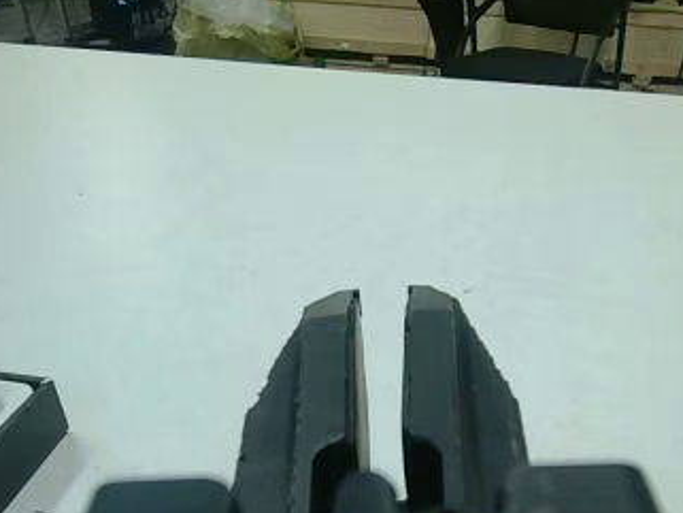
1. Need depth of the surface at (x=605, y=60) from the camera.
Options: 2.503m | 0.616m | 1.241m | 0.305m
2.503m
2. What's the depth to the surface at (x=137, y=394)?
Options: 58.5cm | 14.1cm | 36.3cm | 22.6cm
22.6cm
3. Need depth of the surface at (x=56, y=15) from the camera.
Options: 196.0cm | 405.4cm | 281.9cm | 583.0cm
405.4cm
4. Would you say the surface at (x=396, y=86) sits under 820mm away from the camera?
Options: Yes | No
Yes
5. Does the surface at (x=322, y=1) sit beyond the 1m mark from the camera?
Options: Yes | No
Yes
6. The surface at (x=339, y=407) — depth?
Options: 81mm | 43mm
81mm
